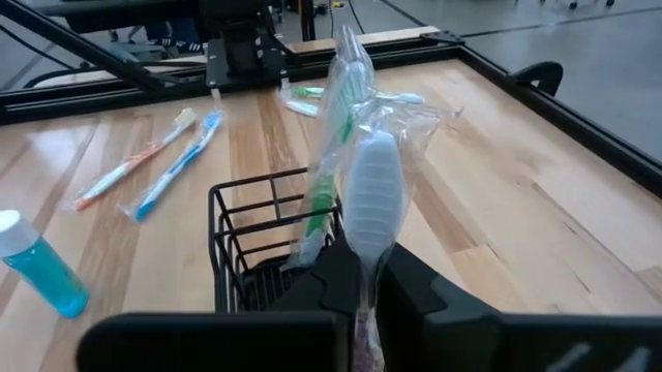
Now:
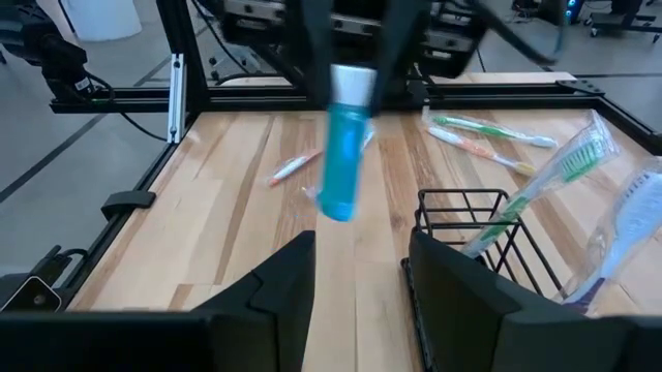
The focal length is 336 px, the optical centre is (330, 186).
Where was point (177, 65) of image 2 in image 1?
out of view
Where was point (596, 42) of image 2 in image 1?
[472, 3]
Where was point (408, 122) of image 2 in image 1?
[265, 100]
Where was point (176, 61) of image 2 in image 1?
out of view
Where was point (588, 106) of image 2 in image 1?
[452, 57]
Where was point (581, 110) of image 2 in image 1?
[447, 61]
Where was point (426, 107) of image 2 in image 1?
[285, 80]
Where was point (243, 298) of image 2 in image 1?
on the gripper
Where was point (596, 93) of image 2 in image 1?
[457, 42]
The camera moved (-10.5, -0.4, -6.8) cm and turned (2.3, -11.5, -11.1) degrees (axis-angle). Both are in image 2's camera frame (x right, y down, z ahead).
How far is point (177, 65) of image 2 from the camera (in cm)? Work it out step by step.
Same point in image 1: out of view, so can't triangulate
Depth by eye ≈ 55.5 cm
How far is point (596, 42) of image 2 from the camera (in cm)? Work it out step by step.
Same point in image 1: (472, 3)
Lens distortion: small
Corrected for the turn = (472, 3) rotated by (-2.3, 11.5, 11.1) degrees = (592, 39)
Disparity in x = 592 - 596 = -4 px, too small to triangulate
Depth by eye ≈ 362.5 cm
